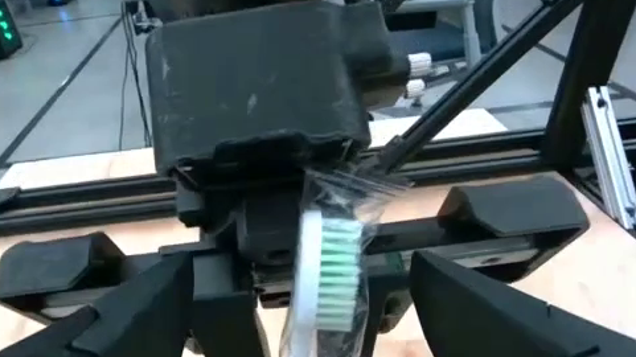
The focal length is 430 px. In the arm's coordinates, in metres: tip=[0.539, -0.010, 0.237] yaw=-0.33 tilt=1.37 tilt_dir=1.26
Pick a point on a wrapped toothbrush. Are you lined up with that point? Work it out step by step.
Wrapped toothbrush: at (327, 295)
Where the gripper would land, going straight down: (301, 265)
Error right in the image ≈ 0.006 m
Error up in the image ≈ -0.005 m
Image right, in the arm's axes = (cos(yaw), sin(yaw)) = (cos(-0.33), sin(-0.33)) = (0.946, -0.324)
Image up, in the arm's axes = (-sin(yaw), cos(yaw)) = (0.324, 0.946)
Move = error right * image right + error up * image up = 0.006 * (0.946, -0.324) + (-0.005) * (0.324, 0.946) = (0.004, -0.007) m
New position = tip + move = (0.539, -0.010) + (0.004, -0.007) = (0.543, -0.017) m
Distance to move = sqrt(0.004^2 + (-0.007)^2) = 0.008 m
Lined up (within 0.02 m)? 0.008 < 0.02, so yes
